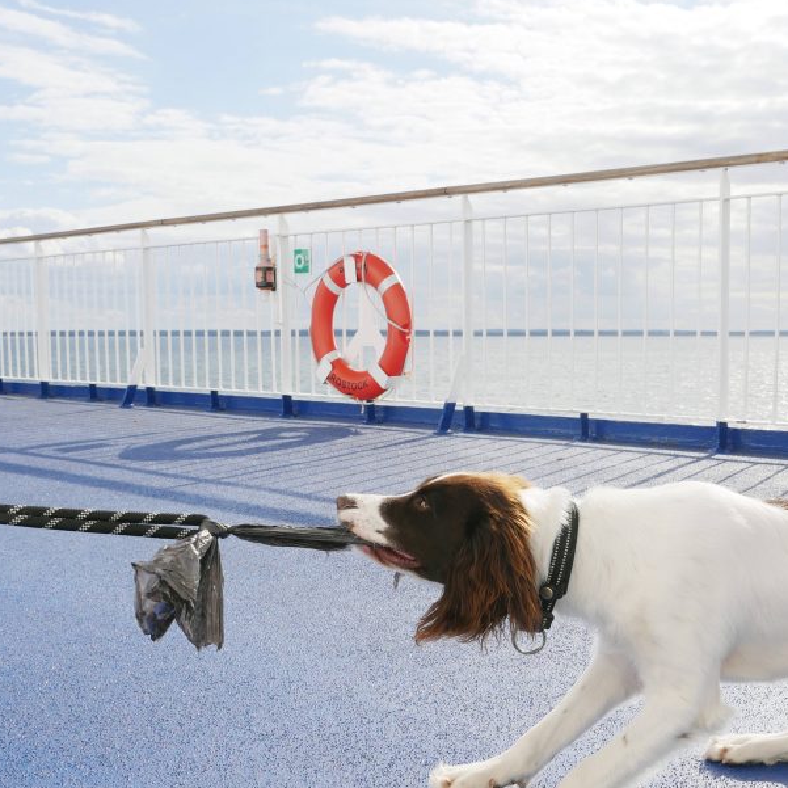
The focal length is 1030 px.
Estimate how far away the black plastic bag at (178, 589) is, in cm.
132.4
